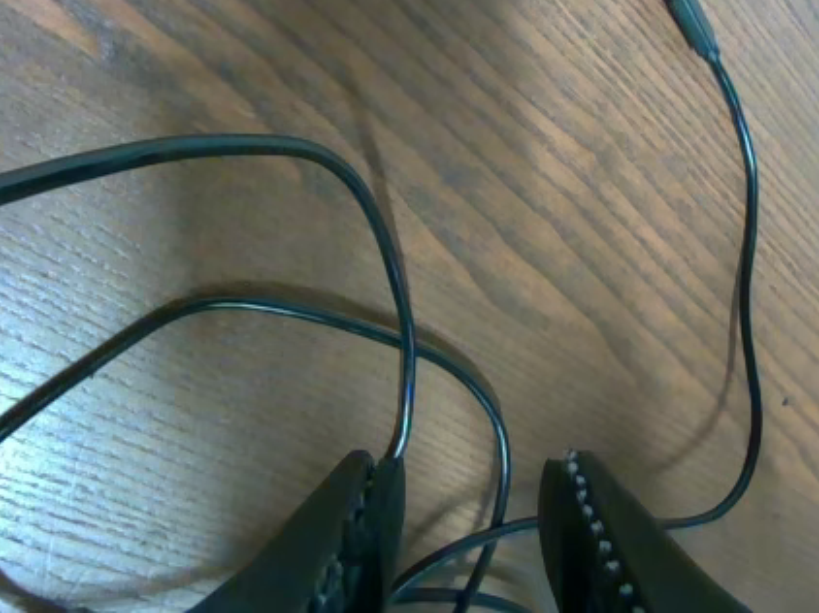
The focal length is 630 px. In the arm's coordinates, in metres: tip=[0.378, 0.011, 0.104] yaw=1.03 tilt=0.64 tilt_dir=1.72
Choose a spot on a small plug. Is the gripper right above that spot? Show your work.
Small plug: pixel (684, 4)
Spot straight below the gripper: (287, 353)
Error right in the picture ≈ 0.156 m
Error up in the picture ≈ 0.130 m
Picture right, in the arm's axes = (cos(yaw), sin(yaw)) = (cos(1.03), sin(1.03)) = (0.515, 0.857)
Picture up, in the arm's axes = (-sin(yaw), cos(yaw)) = (-0.857, 0.515)
Move = error right × picture right + error up × picture up = 0.156 × (0.515, 0.857) + 0.130 × (-0.857, 0.515) = (-0.031, 0.201) m
New position = tip + move = (0.378, 0.011) + (-0.031, 0.201) = (0.347, 0.212) m
Length of the move = √((-0.031)² + 0.201²) = 0.203 m
Lined up (within 0.02 m)? 0.203 ≥ 0.02, so no
